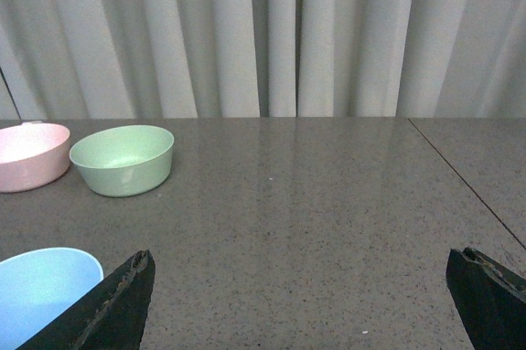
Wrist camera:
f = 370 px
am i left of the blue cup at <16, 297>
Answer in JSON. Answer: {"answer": false}
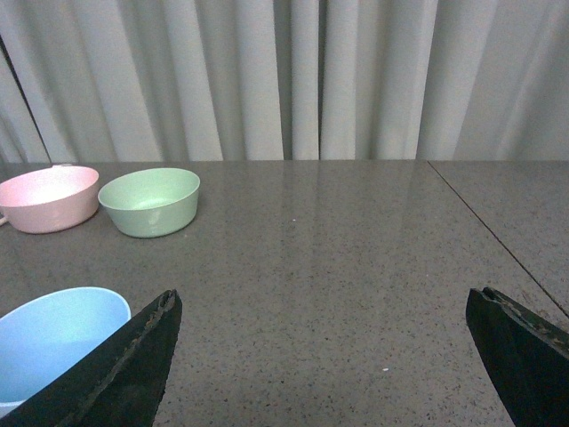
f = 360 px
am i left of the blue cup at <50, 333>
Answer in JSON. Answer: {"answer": false}
